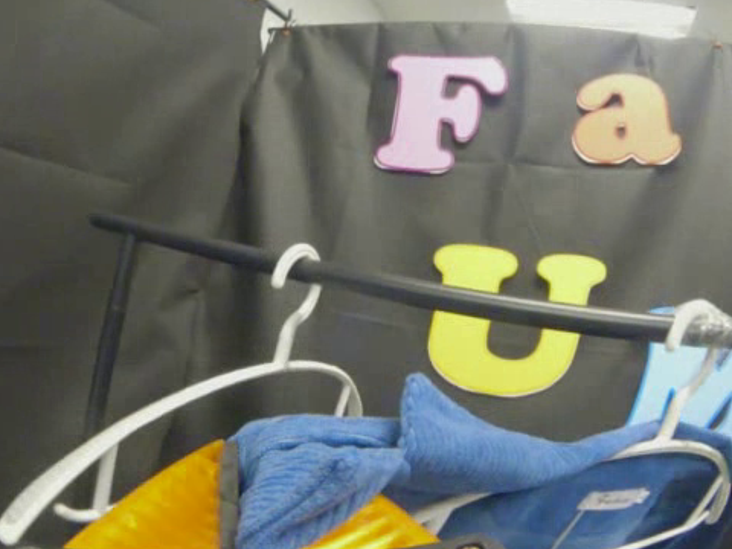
In this image, the depth of the point at [44, 260] is roughly 28.5 in.
Between the point at [601, 16] and the point at [327, 305], the nearer to the camera turns out to be the point at [327, 305].
The distance from the camera to the point at [378, 313] comes out to 39.0 in.
The z-distance from the camera to the point at [275, 221] is 41.2 in.
